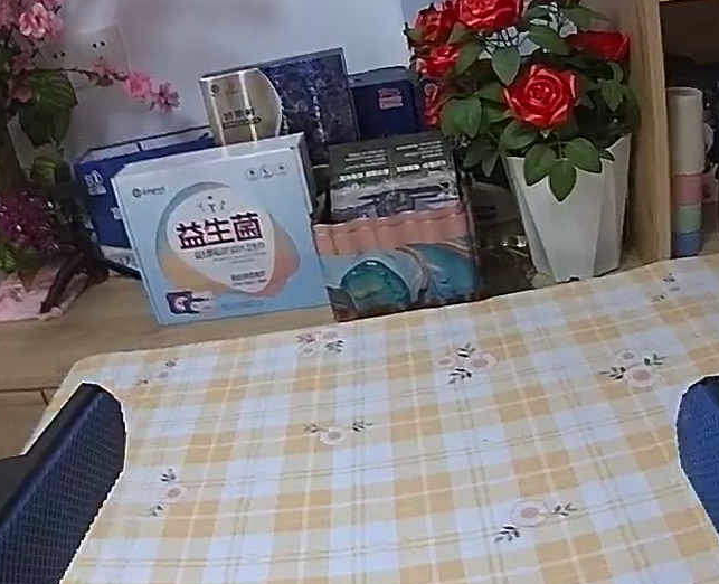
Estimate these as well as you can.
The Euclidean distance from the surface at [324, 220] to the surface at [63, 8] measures 66 centimetres.
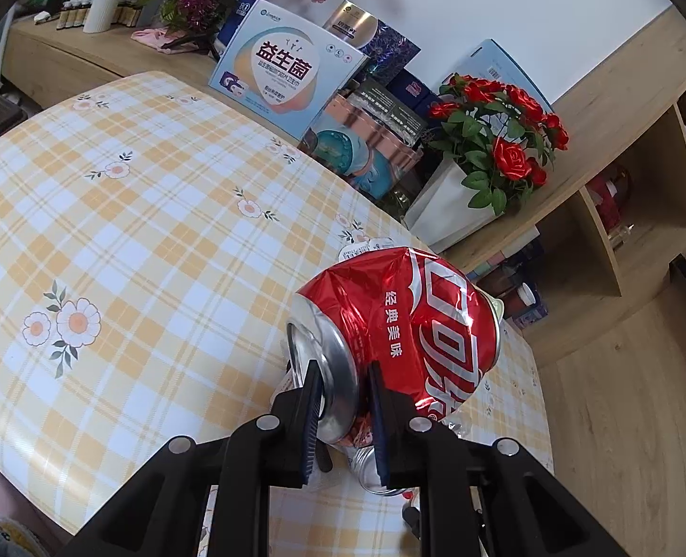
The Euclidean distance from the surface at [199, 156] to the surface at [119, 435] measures 33 centimetres.
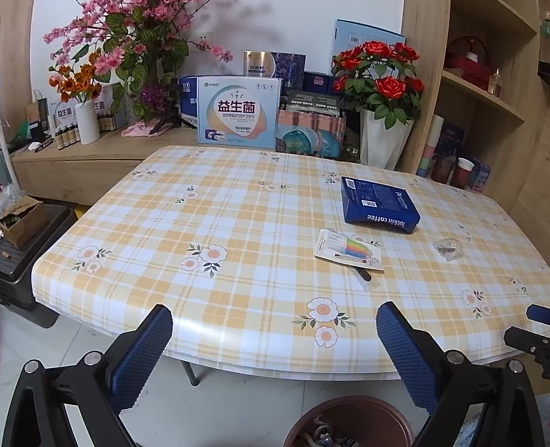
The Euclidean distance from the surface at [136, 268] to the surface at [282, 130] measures 56 centimetres.
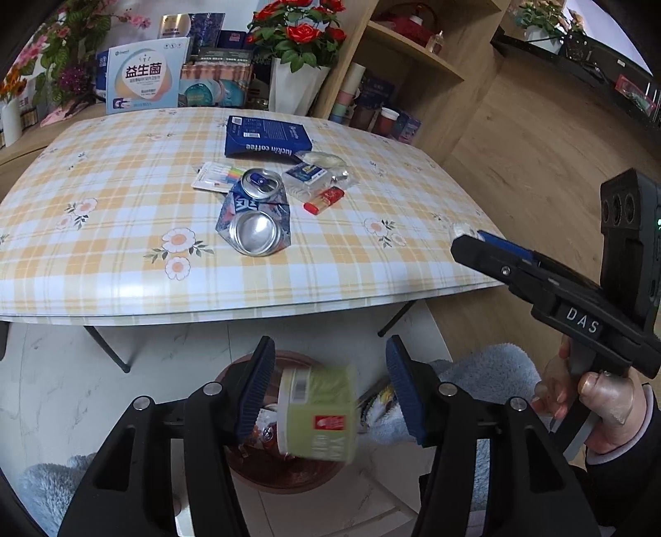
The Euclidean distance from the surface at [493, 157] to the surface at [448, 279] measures 65 centimetres.
